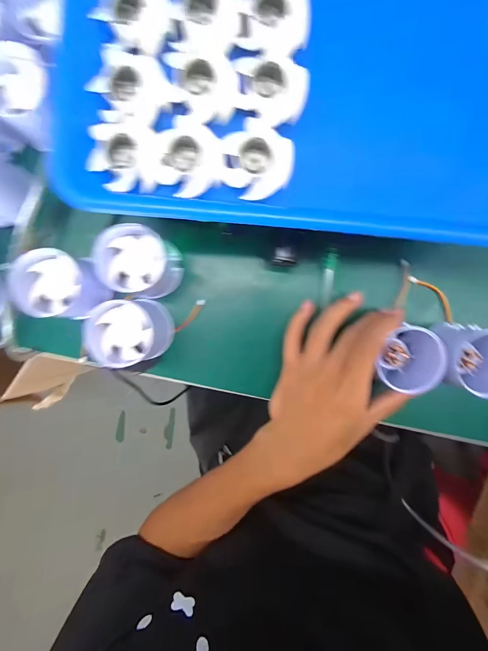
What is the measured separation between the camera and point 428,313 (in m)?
0.27

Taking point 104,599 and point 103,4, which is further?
point 104,599

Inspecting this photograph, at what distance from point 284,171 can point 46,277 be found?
0.20 m

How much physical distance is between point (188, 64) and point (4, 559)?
2.33 m

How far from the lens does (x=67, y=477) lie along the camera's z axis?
1.73 meters

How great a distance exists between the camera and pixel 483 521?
52.5 cm

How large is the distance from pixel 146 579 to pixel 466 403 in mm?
384

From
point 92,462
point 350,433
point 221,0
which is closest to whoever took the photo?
point 221,0

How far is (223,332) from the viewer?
1.048ft

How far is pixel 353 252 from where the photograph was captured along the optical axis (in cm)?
27.1

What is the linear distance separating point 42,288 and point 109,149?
4.91 inches

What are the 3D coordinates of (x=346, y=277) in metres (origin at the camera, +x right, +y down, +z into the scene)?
(0.095, -0.044, 0.274)

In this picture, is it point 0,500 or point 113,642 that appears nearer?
point 113,642

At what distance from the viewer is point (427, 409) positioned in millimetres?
362

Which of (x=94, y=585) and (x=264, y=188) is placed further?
(x=94, y=585)

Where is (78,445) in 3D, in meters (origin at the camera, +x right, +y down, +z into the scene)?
(-0.990, 0.717, 1.781)

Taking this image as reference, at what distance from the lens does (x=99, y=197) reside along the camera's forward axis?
194mm

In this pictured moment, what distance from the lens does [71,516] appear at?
1819mm

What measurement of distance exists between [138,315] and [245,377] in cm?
14.1

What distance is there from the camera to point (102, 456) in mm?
1881

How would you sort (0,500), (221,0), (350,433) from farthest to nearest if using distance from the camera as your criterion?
(0,500)
(350,433)
(221,0)

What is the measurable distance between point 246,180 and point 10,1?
0.23 m

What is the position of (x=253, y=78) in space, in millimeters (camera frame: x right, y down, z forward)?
(6, -155, 187)
